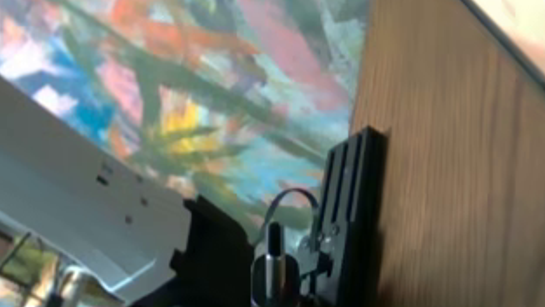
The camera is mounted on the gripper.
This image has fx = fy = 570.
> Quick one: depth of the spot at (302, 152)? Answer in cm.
About 122.8 centimetres.
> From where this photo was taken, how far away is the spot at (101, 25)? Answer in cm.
About 105.8 centimetres.
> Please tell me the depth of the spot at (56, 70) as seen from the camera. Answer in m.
About 1.199 metres.
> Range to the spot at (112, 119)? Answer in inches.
About 51.4 inches.
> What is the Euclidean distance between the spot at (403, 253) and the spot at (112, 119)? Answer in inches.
About 39.6 inches.
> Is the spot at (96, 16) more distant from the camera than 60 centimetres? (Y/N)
Y.
